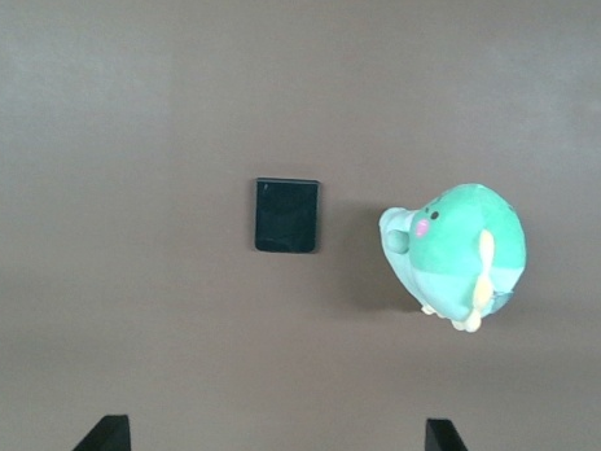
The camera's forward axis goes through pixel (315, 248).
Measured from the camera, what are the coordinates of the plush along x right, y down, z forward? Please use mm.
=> (119, 3, 428)
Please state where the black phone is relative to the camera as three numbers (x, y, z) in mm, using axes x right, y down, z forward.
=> (-32, -55, 590)
